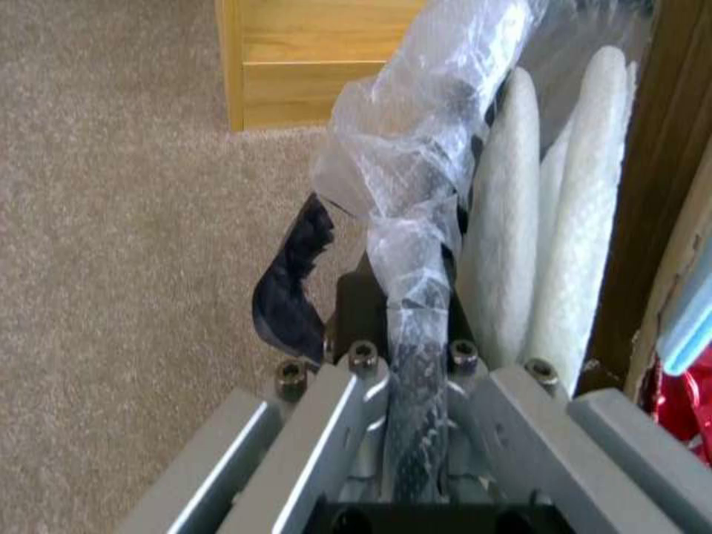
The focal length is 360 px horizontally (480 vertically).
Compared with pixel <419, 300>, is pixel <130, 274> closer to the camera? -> no
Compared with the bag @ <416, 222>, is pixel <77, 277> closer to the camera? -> no
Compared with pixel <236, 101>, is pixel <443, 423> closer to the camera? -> yes
